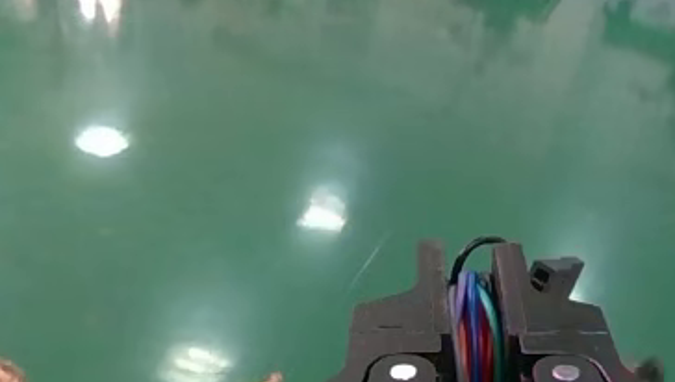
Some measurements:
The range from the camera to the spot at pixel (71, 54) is 2.80 m.
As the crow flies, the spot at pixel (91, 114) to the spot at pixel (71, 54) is 0.41 m.
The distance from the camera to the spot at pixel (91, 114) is 2.50 m.
